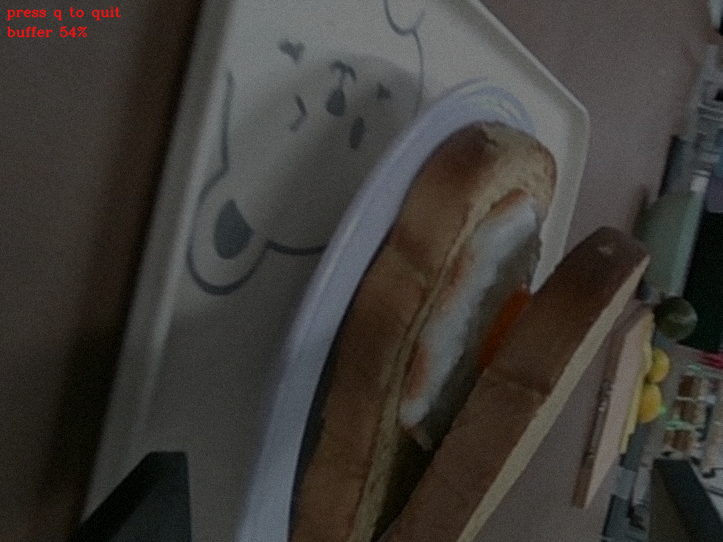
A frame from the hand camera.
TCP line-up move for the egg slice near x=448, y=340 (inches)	0.1 to the right; 0.7 up
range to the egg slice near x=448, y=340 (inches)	9.0
